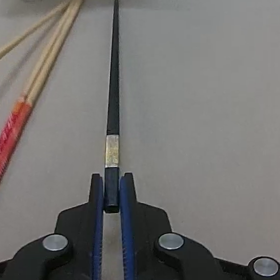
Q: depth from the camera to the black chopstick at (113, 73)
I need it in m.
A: about 0.195 m
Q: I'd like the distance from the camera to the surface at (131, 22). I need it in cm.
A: about 25.8 cm
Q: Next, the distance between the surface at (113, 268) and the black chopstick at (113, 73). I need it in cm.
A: about 12.0 cm
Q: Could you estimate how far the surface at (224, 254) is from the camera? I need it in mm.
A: about 135 mm
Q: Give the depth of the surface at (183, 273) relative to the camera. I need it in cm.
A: about 7.0 cm
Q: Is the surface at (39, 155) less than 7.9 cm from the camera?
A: no
